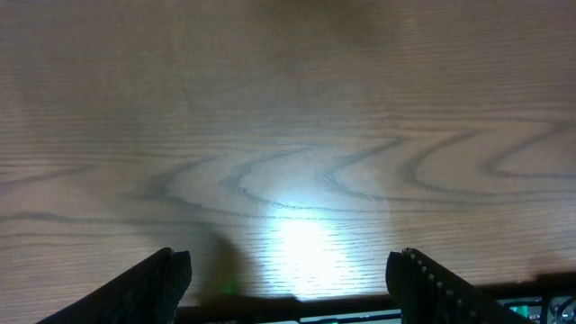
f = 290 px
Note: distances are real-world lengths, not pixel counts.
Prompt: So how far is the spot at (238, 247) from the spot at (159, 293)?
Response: 0.285m.

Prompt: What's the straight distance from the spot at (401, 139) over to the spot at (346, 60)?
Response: 0.110m.

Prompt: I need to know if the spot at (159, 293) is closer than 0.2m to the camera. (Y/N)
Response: Y.

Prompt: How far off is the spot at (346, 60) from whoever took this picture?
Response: 0.321m.

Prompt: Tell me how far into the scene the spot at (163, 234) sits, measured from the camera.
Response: 0.354m.

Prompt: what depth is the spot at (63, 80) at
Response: 0.319m.

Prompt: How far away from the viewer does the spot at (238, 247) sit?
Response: 0.359m.

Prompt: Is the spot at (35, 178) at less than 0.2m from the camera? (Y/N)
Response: N.

